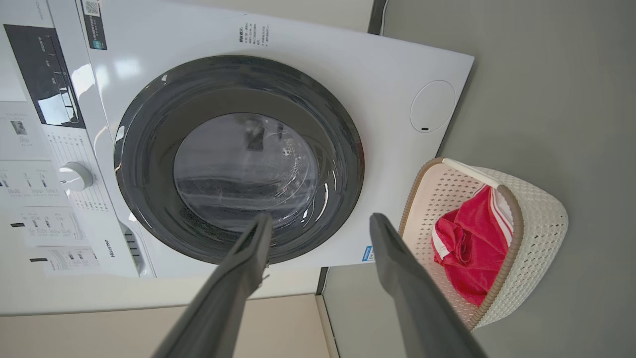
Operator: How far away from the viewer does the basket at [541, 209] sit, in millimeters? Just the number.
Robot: 322
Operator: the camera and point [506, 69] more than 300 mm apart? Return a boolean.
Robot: True
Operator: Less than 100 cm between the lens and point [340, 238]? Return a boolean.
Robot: True
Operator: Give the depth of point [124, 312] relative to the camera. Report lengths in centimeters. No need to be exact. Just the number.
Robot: 129
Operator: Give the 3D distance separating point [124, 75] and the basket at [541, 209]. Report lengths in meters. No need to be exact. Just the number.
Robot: 0.65
